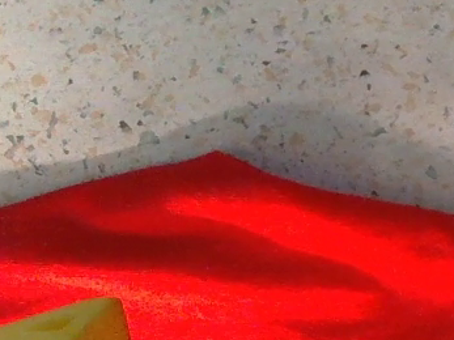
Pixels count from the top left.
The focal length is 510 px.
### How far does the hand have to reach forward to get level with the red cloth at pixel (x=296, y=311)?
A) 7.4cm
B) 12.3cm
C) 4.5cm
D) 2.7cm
D

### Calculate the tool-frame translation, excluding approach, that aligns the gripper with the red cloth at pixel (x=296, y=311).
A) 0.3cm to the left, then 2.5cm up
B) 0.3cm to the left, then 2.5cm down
B

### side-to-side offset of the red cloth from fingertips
0.3cm to the left

